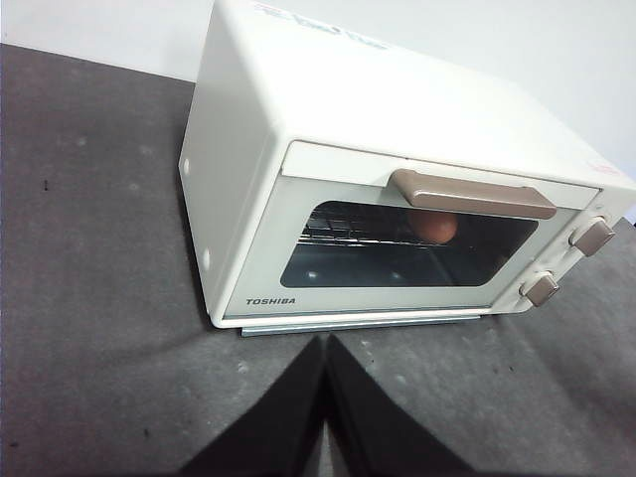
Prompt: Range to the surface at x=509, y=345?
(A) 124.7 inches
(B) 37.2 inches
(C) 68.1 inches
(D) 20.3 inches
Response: D

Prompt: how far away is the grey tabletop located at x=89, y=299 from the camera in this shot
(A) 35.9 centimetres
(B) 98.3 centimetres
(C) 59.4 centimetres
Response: A

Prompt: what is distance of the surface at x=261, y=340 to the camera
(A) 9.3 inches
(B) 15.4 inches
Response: B

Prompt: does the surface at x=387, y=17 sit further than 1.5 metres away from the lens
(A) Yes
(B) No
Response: B

